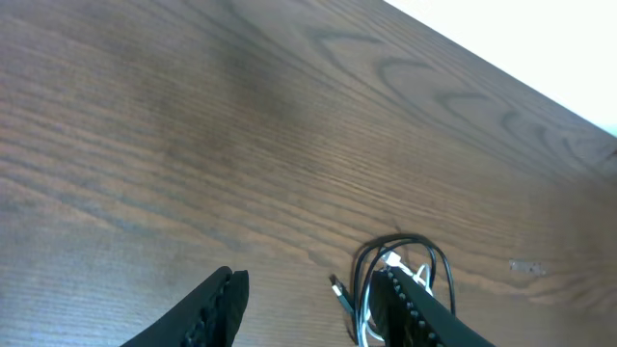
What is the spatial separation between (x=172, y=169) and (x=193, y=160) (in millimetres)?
19

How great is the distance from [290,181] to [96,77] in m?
0.19

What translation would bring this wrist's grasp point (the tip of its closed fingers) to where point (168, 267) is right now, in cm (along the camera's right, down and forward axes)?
(-11.5, 4.3, 15.9)

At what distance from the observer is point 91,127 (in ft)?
0.81

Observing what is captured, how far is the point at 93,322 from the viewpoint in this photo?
227mm

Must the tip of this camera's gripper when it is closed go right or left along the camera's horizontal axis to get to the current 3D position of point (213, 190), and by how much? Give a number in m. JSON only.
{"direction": "left", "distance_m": 0.086}

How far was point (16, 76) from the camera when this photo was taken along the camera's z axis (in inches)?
9.16

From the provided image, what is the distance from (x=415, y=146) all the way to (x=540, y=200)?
10.29 inches

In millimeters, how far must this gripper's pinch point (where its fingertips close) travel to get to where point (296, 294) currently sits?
217

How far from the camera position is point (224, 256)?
27.4 centimetres

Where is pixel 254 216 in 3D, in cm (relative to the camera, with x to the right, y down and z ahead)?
(-5.3, 3.9, 29.2)

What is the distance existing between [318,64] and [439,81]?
190 mm

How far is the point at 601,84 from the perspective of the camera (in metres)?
0.50

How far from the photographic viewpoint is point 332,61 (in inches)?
14.26

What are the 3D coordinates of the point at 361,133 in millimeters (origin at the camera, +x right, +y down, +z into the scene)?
(58, -47, 361)

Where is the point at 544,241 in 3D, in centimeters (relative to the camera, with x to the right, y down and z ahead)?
(36.0, 10.4, 47.8)

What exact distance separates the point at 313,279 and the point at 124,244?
0.17 meters

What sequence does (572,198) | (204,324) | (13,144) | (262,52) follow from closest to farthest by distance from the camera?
1. (204,324)
2. (13,144)
3. (262,52)
4. (572,198)

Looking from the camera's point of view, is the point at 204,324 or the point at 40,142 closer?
the point at 204,324

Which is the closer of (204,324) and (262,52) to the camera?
(204,324)

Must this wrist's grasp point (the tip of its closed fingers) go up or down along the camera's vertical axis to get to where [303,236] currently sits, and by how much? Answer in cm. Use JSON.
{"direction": "down", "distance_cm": 2.8}

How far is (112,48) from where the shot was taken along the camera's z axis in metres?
0.26

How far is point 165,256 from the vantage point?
255 millimetres

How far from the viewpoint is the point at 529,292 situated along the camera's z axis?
44.2cm

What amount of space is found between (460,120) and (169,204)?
0.39 m

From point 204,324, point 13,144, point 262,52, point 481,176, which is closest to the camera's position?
point 204,324

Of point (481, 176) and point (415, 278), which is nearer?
point (415, 278)
